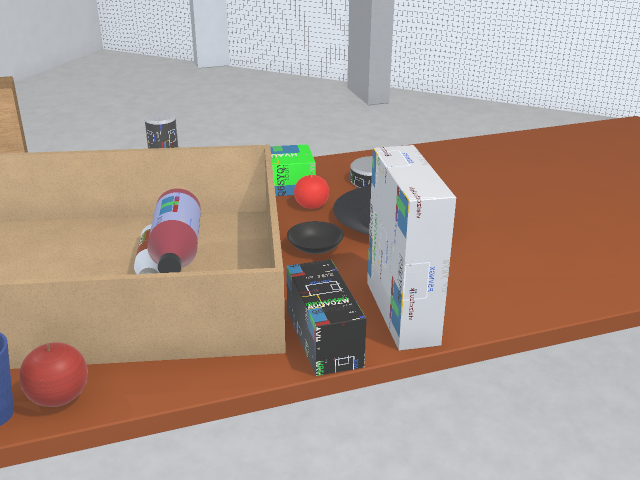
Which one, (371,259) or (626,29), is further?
(626,29)

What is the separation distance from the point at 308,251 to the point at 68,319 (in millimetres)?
383

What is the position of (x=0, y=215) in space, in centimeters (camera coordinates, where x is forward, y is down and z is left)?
(123.5, -4.0, 52.5)

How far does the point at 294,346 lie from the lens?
3.127 ft

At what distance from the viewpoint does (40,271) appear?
110.4 centimetres

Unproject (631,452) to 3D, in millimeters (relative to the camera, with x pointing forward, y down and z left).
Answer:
(1679, 475, -696)

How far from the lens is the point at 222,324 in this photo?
911 millimetres

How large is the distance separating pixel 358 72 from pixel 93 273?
9.456 ft

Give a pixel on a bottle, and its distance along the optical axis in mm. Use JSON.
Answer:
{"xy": [174, 230], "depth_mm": 1003}

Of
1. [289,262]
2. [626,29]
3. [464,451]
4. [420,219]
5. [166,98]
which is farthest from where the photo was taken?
[166,98]

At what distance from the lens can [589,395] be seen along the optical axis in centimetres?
184.6

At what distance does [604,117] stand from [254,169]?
2.820 meters

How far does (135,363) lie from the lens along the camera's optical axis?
0.922 m

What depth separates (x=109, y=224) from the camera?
1.234m

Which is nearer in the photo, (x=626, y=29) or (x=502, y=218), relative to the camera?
(x=502, y=218)

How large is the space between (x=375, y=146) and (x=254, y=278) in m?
2.443

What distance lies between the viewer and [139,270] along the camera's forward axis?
3.434 feet

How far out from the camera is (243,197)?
1262mm
